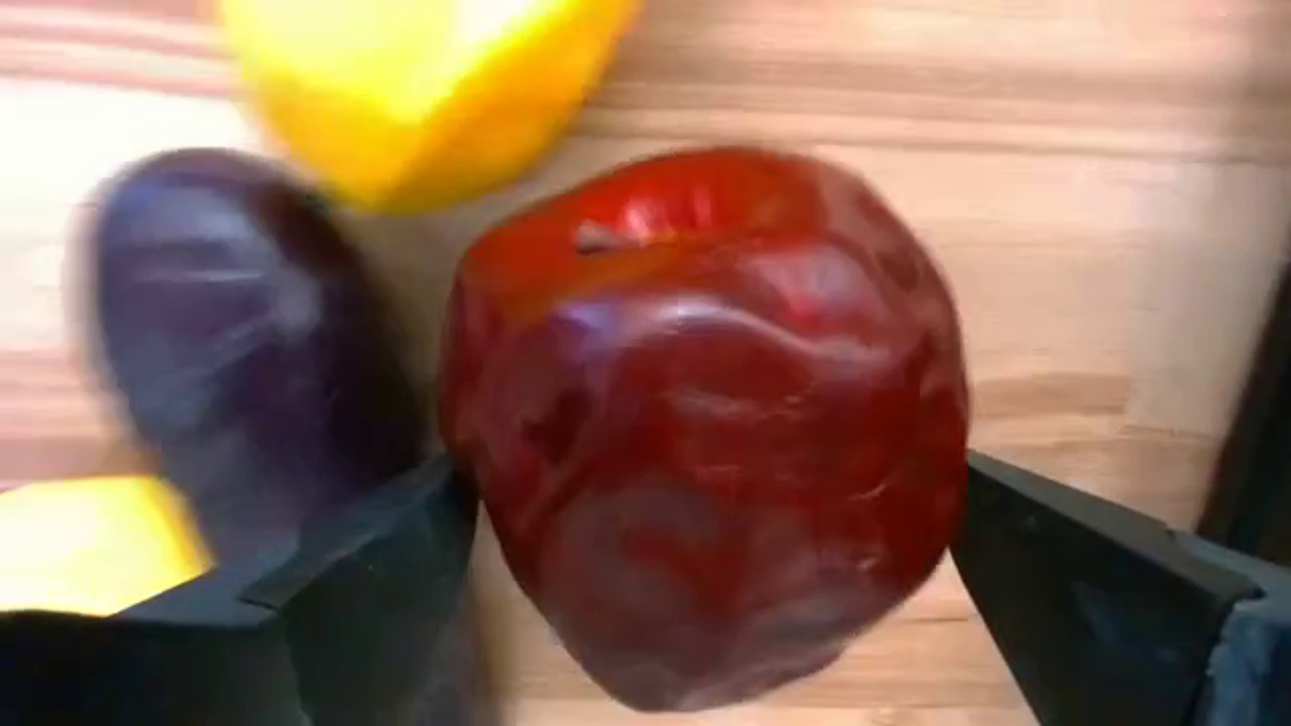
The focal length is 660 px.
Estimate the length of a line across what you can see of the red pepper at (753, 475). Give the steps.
Physical size ≈ 7.5 cm
Edge pixels: (602, 178), (842, 651)
Size in the image = √((842 - 602)² + (651 - 178)²) = 530 px
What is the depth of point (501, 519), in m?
0.09
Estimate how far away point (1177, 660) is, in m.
0.06
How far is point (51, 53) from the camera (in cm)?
11.4
